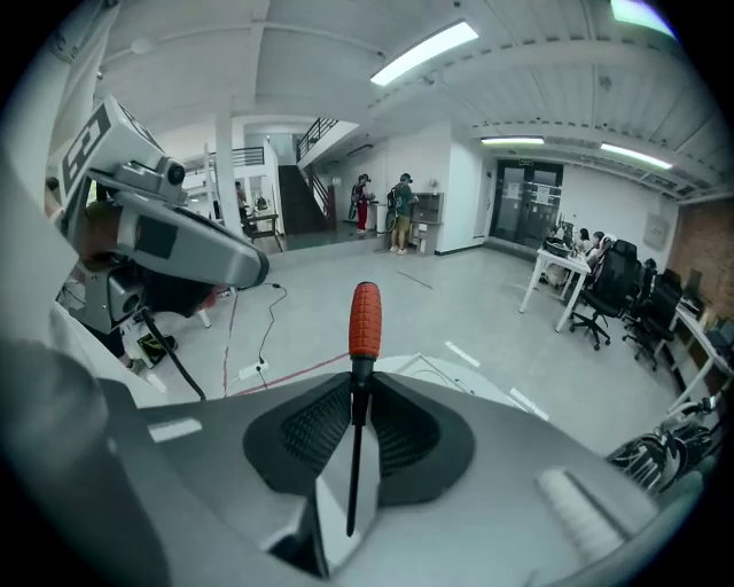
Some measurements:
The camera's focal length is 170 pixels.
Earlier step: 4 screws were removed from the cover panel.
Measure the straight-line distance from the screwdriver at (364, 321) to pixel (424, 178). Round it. My estimate is 3.9m.
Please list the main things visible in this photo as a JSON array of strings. ["red-handled tool", "gripper", "grey robotic equipment", "people", "white desk", "black office chairs", "staircase", "glass doors", "ceiling lights", "cable on the floor"]
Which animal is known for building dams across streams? The beaver
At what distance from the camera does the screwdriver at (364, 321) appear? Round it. About 0.1m from the camera.
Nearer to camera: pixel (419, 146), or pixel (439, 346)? The closer one is pixel (439, 346).
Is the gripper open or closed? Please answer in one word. Closed
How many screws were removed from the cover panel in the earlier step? In the earlier step, 4 screws were removed from the cover panel.
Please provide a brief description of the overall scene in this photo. The photo shows a wide, bright indoor workspace with white walls, a pale floor and ceiling lights, viewed through a fisheye lens. A tool with a red handle and a dark shaft is at the gripper in the foreground, and another piece of grey robotic equipment is on the left. People, desks, office chairs and a staircase are visible in the background.
